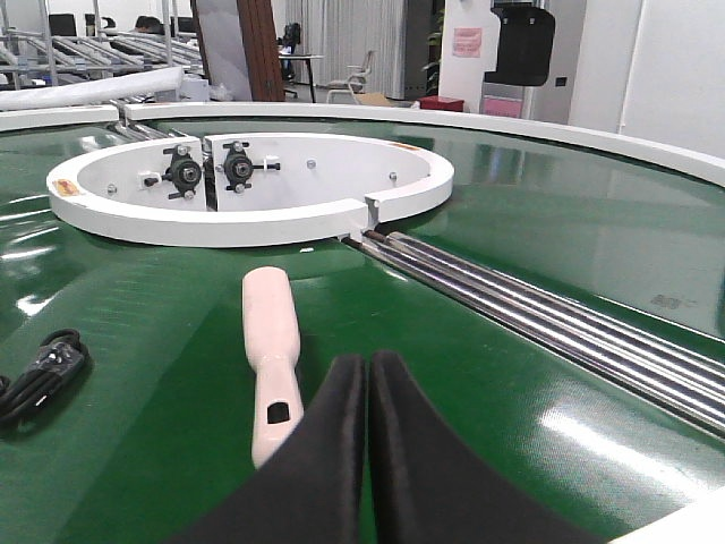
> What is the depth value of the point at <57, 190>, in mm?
approximately 746 millimetres
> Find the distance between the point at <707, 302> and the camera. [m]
approximately 0.583 metres
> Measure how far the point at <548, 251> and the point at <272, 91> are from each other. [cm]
approximately 162.8 centimetres
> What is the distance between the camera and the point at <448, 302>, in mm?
approximately 560 millimetres
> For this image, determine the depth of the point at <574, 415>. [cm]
approximately 39.9 centimetres
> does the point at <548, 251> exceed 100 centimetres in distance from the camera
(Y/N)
N
